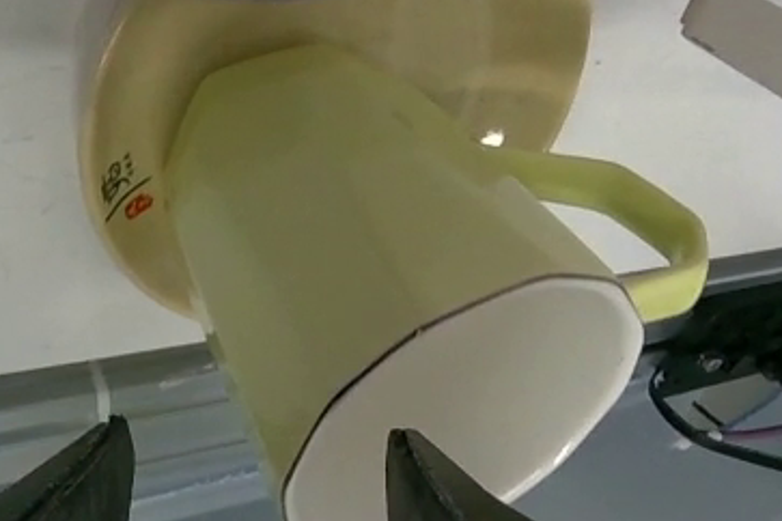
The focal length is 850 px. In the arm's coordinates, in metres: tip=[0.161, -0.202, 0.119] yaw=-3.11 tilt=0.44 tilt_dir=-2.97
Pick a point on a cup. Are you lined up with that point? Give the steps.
Cup: at (401, 291)
Where the gripper would land: (101, 144)
Error right in the picture ≈ 0.031 m
Error up in the picture ≈ 0.018 m (measured parallel to the ground, though from here the point appears below the landing spot)
Picture right, in the arm's axes = (cos(yaw), sin(yaw)) = (cos(-3.11), sin(-3.11)) = (-1.000, -0.032)
Picture up, in the arm's axes = (-sin(yaw), cos(yaw)) = (0.032, -1.000)
Move = error right × picture right + error up × picture up = 0.031 × (-1.000, -0.032) + 0.018 × (0.032, -1.000) = (-0.030, -0.019) m
Target = tip + move = (0.161, -0.202) + (-0.030, -0.019) = (0.131, -0.221) m
Distance to move = √((-0.030)² + (-0.019)²) = 0.036 m
Lined up (within 0.02 m)? 0.036 ≥ 0.02, so no
